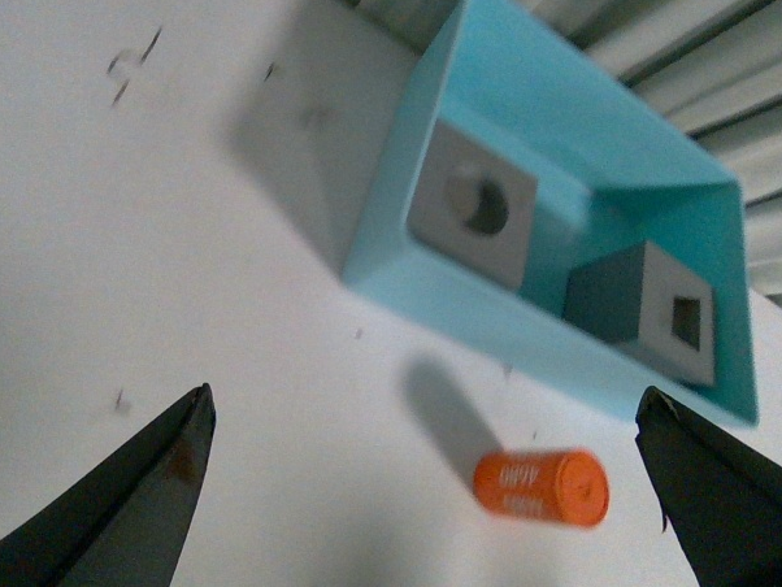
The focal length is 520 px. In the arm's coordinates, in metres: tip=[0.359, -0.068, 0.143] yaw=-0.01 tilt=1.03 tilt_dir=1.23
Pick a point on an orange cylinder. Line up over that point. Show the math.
Orange cylinder: at (560, 486)
Spot straight below the gripper: (177, 466)
Error right in the picture ≈ 0.198 m
Error up in the picture ≈ -0.006 m
Picture right, in the arm's axes = (cos(yaw), sin(yaw)) = (cos(-0.01), sin(-0.01)) = (1.000, -0.010)
Picture up, in the arm's axes = (-sin(yaw), cos(yaw)) = (0.010, 1.000)
Move = error right × picture right + error up × picture up = 0.198 × (1.000, -0.010) + (-0.006) × (0.010, 1.000) = (0.198, -0.008) m
Goal = tip + move = (0.359, -0.068) + (0.198, -0.008) = (0.557, -0.076) m
Distance to move = √(0.198² + (-0.008)²) = 0.198 m
Lined up before the move (within 0.02 m)? 0.198 ≥ 0.02, so no
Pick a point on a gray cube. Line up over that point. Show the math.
Gray cube: at (635, 298)
Spot straight below the gripper: (177, 466)
Error right in the picture ≈ 0.289 m
Error up in the picture ≈ 0.128 m
Picture right, in the arm's axes = (cos(yaw), sin(yaw)) = (cos(-0.01), sin(-0.01)) = (1.000, -0.010)
Picture up, in the arm's axes = (-sin(yaw), cos(yaw)) = (0.010, 1.000)
Move = error right × picture right + error up × picture up = 0.289 × (1.000, -0.010) + 0.128 × (0.010, 1.000) = (0.290, 0.125) m
Goal = tip + move = (0.359, -0.068) + (0.290, 0.125) = (0.649, 0.057) m
Distance to move = √(0.290² + 0.125²) = 0.316 m
Lined up before the move (within 0.02 m)? 0.316 ≥ 0.02, so no
